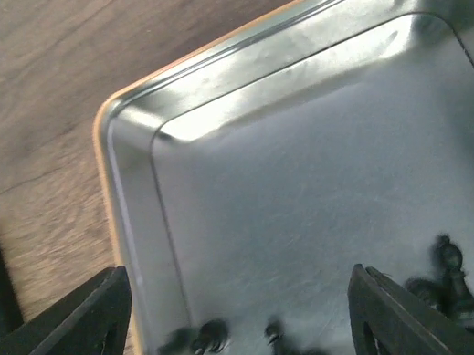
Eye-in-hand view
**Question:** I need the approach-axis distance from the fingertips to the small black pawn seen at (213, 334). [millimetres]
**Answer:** 60 millimetres

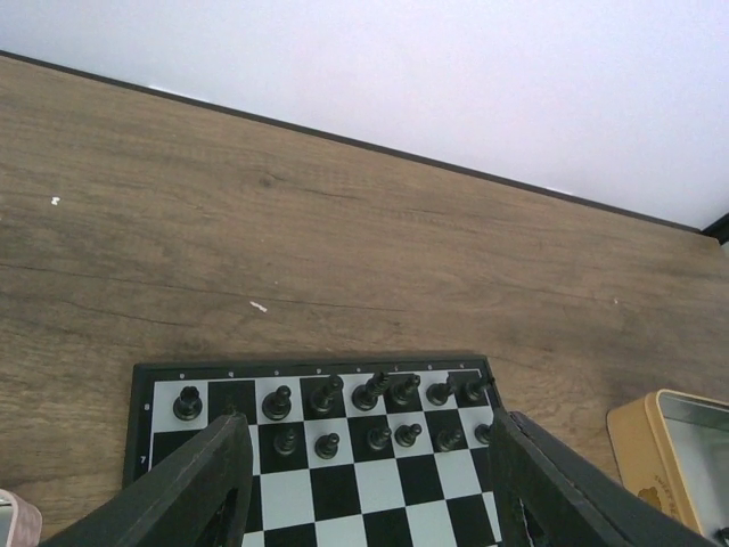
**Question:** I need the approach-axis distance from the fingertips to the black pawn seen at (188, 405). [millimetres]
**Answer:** 143 millimetres

